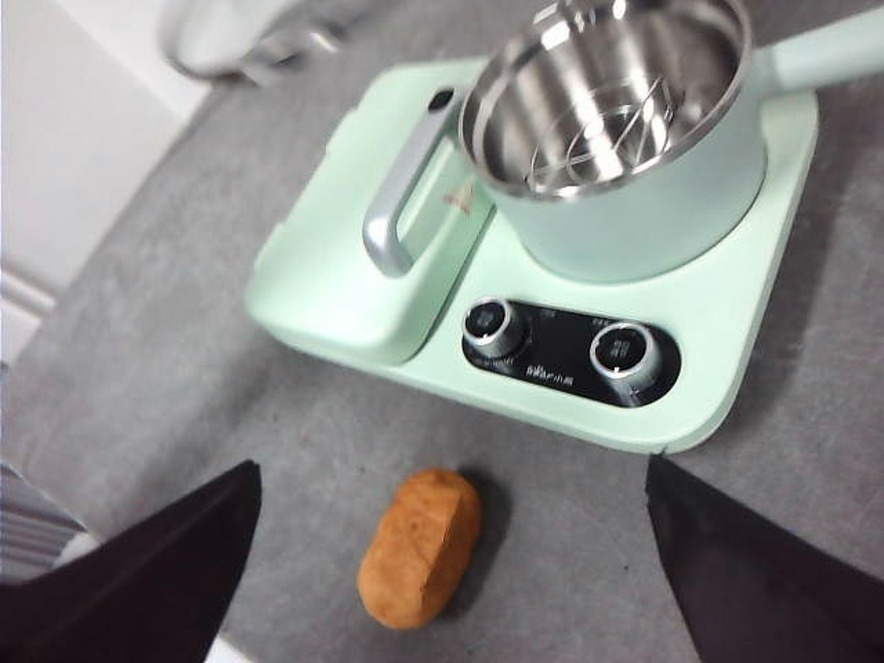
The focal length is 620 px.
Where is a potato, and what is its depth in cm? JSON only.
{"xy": [416, 560], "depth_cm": 34.9}
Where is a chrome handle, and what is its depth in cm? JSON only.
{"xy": [381, 242], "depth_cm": 38.6}
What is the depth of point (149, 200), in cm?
82.0
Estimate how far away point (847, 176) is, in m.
0.387
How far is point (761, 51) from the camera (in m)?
0.312
